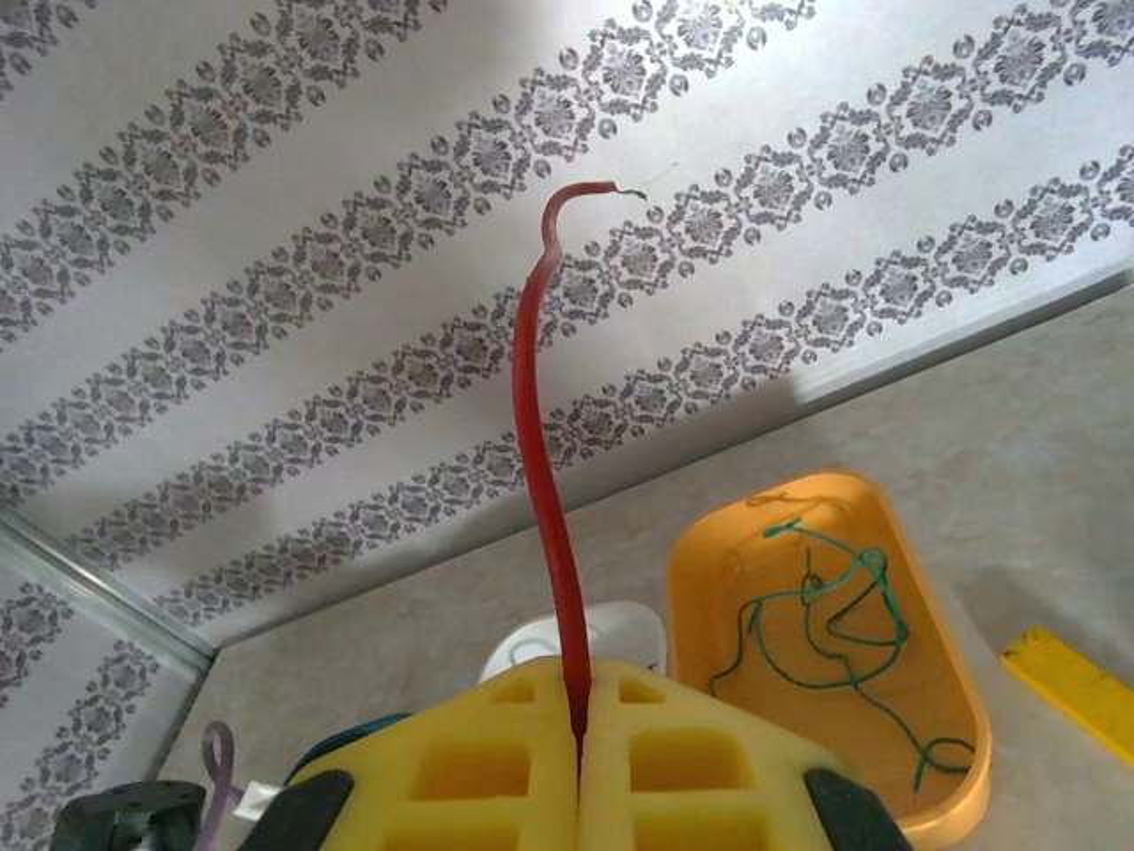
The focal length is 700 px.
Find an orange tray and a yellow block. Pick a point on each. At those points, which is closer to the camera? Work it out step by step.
Orange tray: pixel (722, 562), depth ≈ 54.4 cm
Yellow block: pixel (1095, 701), depth ≈ 35.7 cm
Comparison: 35.7 < 54.4
Closer to the camera: yellow block
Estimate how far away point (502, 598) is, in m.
0.701
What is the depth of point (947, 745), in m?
0.388
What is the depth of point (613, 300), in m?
0.616
